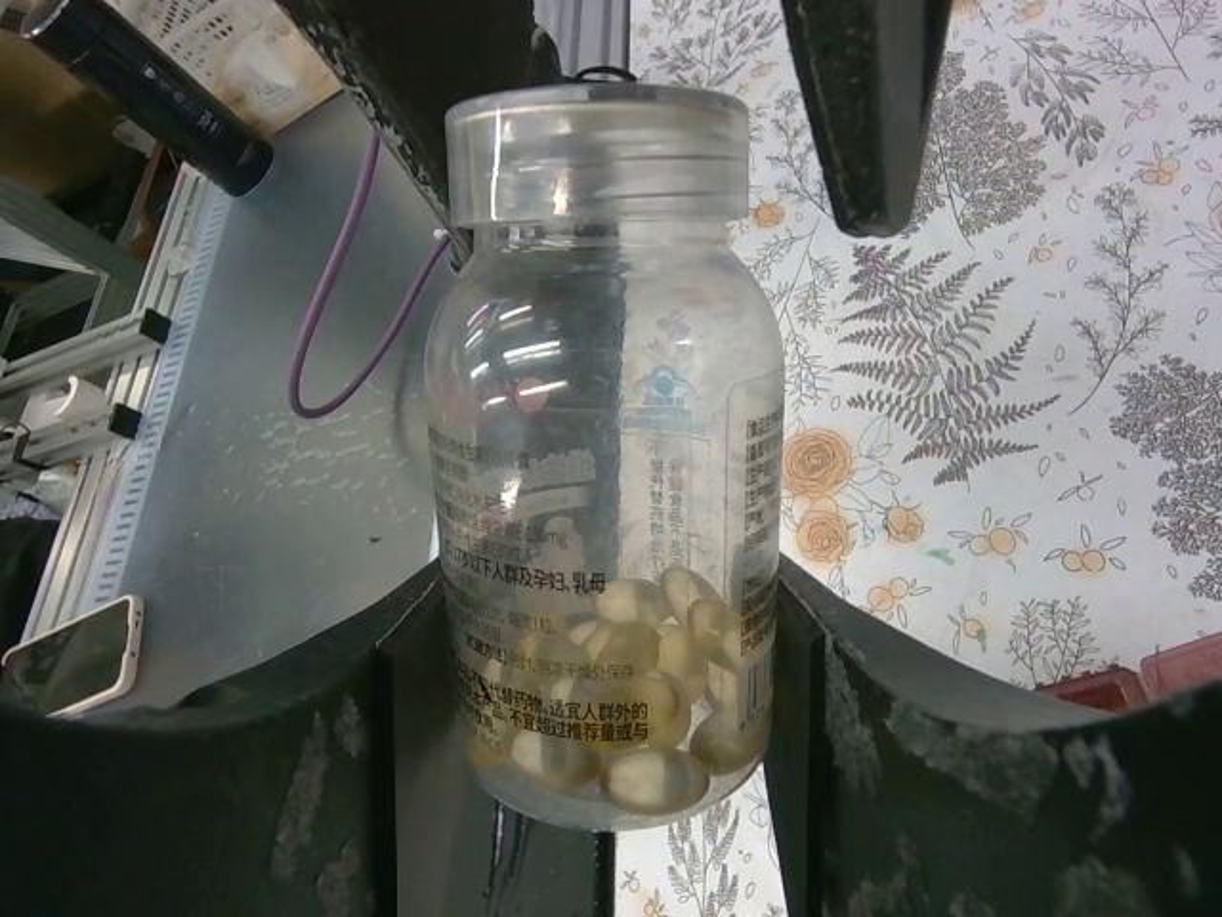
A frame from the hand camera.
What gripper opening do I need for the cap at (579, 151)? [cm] approximately 1.4 cm
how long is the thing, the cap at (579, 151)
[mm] approximately 36 mm
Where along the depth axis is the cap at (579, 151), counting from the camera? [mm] approximately 82 mm
